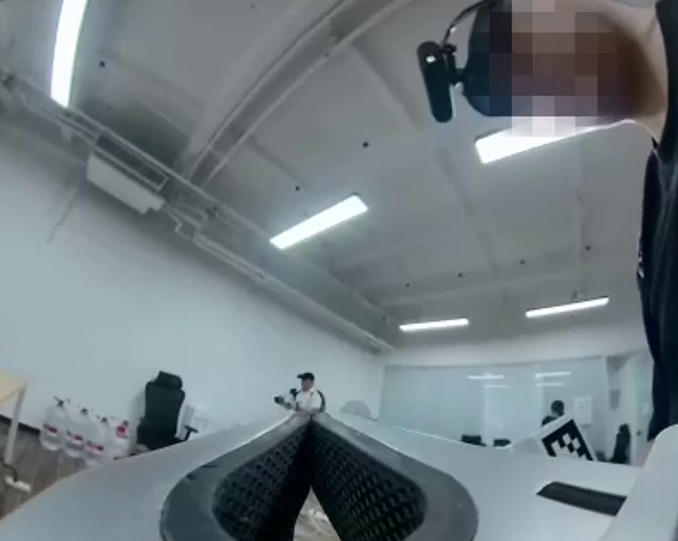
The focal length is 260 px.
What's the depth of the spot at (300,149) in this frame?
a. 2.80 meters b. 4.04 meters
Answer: a
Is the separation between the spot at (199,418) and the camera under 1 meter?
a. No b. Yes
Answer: a
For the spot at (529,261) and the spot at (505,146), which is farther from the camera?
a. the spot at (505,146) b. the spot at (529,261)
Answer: b
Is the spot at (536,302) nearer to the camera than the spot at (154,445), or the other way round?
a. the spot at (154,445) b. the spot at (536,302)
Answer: a
